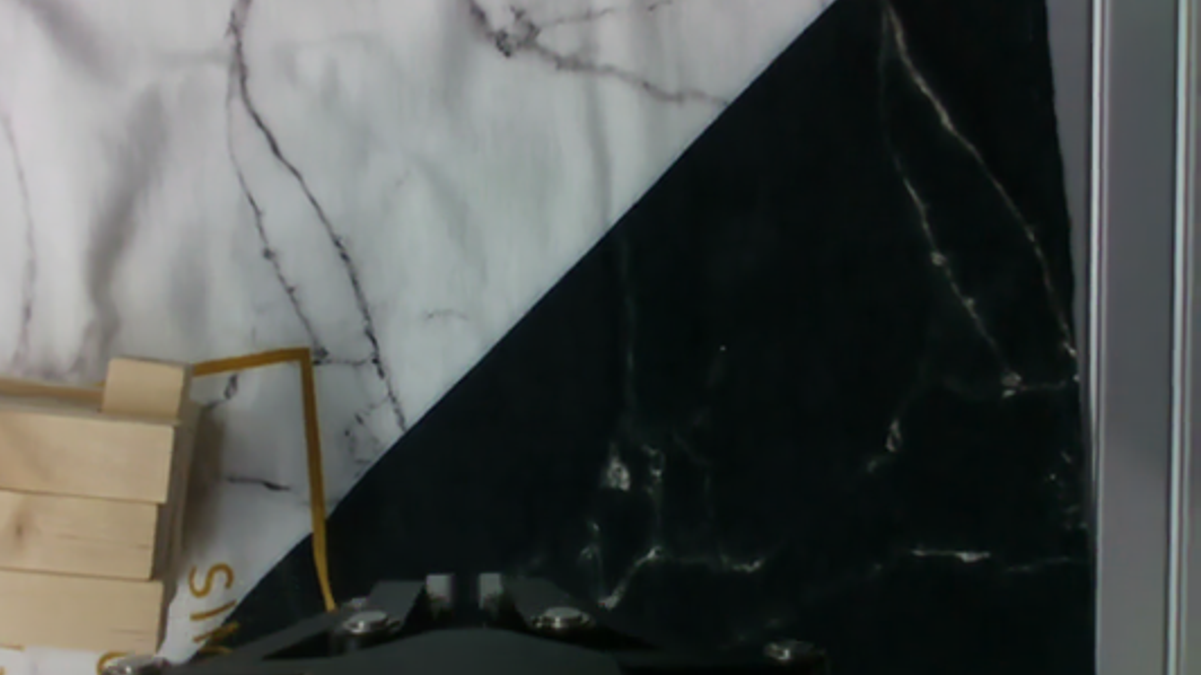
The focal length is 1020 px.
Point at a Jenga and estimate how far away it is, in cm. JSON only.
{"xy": [50, 493], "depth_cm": 32.5}
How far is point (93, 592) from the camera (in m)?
0.331
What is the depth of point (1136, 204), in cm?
44.1
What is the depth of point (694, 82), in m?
0.426
